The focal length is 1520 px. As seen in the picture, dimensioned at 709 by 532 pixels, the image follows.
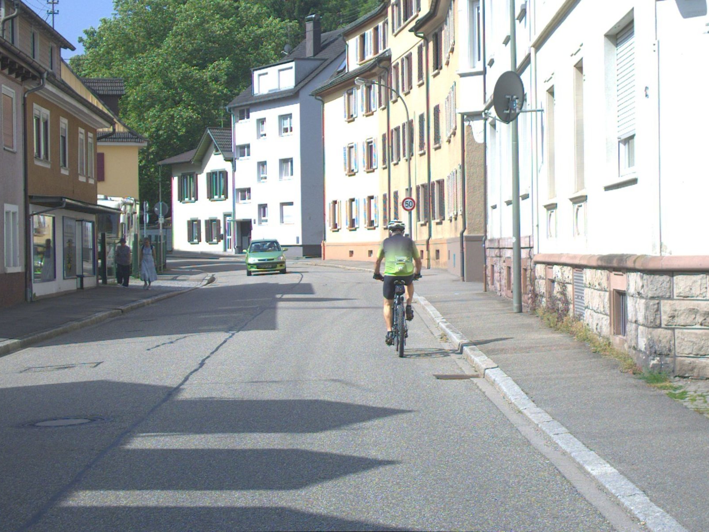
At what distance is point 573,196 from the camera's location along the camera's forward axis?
2286 centimetres

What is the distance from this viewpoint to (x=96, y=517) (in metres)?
8.34

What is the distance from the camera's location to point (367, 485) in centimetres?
955

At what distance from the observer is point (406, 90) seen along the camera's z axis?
2741 inches

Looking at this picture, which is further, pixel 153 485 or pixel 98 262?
pixel 98 262

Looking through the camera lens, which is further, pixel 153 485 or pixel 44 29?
pixel 44 29

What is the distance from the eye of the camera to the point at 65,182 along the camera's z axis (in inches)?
1560

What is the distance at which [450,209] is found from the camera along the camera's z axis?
194ft

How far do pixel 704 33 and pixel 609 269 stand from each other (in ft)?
14.9

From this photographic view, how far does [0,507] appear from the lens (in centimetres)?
867

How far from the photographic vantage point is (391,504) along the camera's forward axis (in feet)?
28.8

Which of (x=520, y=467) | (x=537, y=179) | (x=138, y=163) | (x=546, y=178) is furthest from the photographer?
(x=138, y=163)

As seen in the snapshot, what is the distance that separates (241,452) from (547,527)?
131 inches

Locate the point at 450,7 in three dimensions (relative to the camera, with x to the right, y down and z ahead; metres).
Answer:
(3.49, -9.27, 54.81)

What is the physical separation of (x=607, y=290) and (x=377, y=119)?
59046 mm

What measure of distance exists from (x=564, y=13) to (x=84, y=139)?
72.3ft

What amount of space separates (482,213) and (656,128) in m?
30.1

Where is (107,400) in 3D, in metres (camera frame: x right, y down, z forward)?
(-2.40, 1.30, 14.71)

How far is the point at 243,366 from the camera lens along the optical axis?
18294 millimetres

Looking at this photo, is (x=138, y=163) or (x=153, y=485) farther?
(x=138, y=163)

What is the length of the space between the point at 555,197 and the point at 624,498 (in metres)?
16.7

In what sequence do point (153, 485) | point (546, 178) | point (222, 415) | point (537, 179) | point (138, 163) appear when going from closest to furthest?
point (153, 485)
point (222, 415)
point (546, 178)
point (537, 179)
point (138, 163)

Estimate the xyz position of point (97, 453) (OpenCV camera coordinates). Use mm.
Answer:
(-1834, 1328, 10830)
